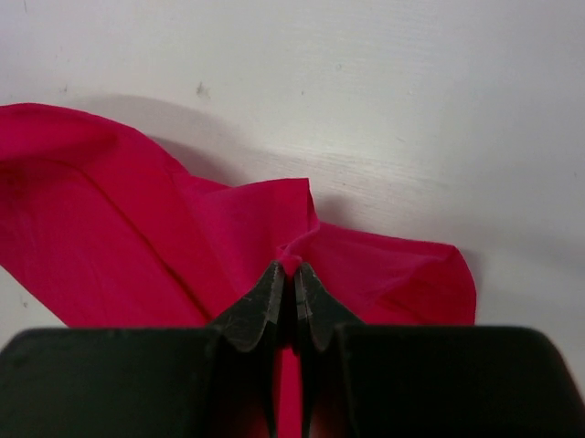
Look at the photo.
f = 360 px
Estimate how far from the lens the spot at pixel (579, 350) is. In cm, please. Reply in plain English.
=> The depth of the spot at pixel (579, 350) is 26.0 centimeters.
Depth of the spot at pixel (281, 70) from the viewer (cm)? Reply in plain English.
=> The range from the camera to the spot at pixel (281, 70) is 33.3 centimeters.
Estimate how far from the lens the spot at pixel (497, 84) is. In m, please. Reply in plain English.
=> The distance from the camera to the spot at pixel (497, 84) is 0.275 meters.
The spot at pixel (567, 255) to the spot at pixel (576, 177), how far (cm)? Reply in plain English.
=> Taking depth into account, the spot at pixel (567, 255) and the spot at pixel (576, 177) are 5.8 centimeters apart.
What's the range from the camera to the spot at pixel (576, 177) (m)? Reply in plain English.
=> The depth of the spot at pixel (576, 177) is 0.259 meters.
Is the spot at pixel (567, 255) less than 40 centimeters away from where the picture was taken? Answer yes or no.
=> Yes.
